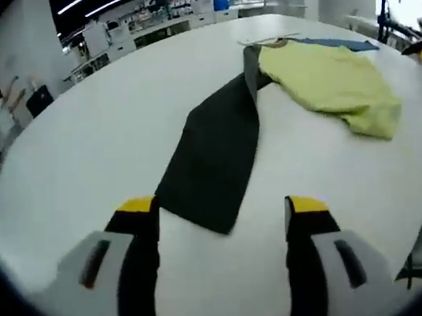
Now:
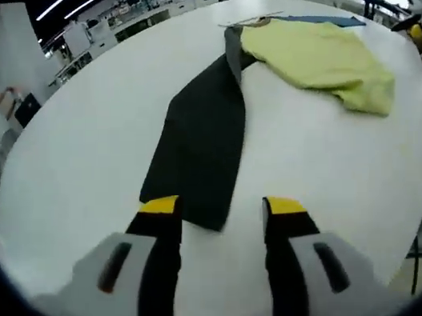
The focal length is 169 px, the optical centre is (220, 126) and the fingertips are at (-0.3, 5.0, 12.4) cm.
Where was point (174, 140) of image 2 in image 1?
[191, 149]
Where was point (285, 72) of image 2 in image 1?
[297, 93]
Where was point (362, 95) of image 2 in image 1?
[368, 119]
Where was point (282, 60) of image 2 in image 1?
[296, 81]
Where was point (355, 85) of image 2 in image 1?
[362, 110]
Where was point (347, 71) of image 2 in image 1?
[357, 95]
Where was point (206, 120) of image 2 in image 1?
[222, 134]
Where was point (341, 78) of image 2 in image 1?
[351, 102]
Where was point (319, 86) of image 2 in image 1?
[328, 109]
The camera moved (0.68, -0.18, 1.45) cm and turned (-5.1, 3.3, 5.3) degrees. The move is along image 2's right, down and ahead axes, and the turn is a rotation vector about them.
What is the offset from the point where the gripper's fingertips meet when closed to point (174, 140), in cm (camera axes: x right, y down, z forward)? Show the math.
Match in image 1: (191, 149)
Lens distortion: small
With the camera's turn undone = (191, 149) rotated by (5.1, -3.3, -5.3) degrees = (183, 137)
Shift in x = 183 - 174 = 9 px, too small to triangulate
Estimated depth ~ 19.0 cm
Right of the camera = (x - centre x) * depth / focal length = (174 - 220) * 19.0 / 169 = -5.2 cm
Down from the camera = (y - centre y) * depth / focal length = (140 - 126) * 19.0 / 169 = 1.6 cm
Offset = (right, down, depth) - fingertips = (-5.2, 1.6, 19.0) - (-0.3, 5.0, 12.4) = (-4.9, -3.4, 6.6) cm
Between the fingers? no
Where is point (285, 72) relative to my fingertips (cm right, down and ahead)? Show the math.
Match in image 1: (297, 93)
Lens distortion: small
With the camera's turn undone = (297, 93) rotated by (5.1, -3.3, -5.3) degrees = (283, 71)
Shift in x = 283 - 285 = -2 px, too small to triangulate
Estimated depth ~ 22.4 cm
Right of the camera ~ 9.4 cm
Down from the camera ~ -7.9 cm
Offset = (right, down, depth) - fingertips = (9.4, -7.9, 22.4) - (-0.3, 5.0, 12.4) = (9.7, -12.9, 10.0) cm
Between the fingers? no
